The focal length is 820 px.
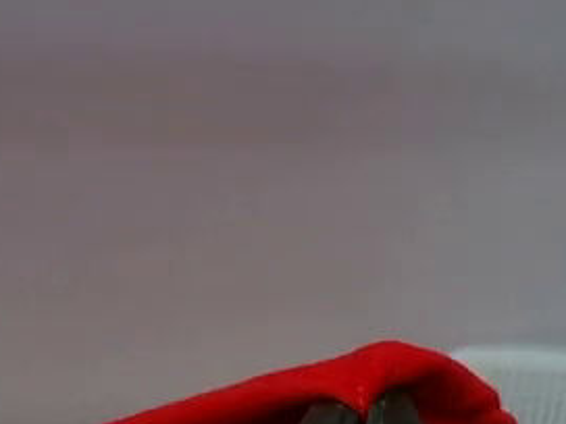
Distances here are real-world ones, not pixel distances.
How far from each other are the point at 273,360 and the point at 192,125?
0.227 metres

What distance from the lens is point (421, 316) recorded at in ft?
2.156

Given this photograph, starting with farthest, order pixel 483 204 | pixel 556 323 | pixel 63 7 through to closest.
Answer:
pixel 556 323 → pixel 483 204 → pixel 63 7

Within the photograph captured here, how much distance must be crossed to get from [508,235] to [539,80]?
0.427ft

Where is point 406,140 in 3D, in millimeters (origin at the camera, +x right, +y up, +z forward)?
(85, 49, 560)

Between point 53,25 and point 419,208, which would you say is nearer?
point 53,25

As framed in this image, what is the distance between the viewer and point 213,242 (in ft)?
2.003

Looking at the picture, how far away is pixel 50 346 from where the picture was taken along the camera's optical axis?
669mm

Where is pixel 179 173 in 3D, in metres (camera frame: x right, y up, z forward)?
(-0.068, 0.025, 0.577)

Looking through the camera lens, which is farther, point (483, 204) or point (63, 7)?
point (483, 204)

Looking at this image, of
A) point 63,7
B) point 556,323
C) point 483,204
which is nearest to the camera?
point 63,7

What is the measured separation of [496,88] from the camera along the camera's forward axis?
53.7 centimetres

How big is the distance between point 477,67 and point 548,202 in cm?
12.8

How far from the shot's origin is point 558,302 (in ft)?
2.134

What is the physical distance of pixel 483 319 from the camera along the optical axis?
660 mm

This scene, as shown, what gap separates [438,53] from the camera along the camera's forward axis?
522 mm

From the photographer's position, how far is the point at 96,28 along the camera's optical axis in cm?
51.8

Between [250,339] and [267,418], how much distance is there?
532mm

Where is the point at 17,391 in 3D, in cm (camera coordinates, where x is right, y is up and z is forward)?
(-21.8, -15.1, 70.1)

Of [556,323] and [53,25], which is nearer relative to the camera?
[53,25]

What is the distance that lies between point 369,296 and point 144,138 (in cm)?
21.1

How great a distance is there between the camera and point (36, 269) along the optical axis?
623 millimetres
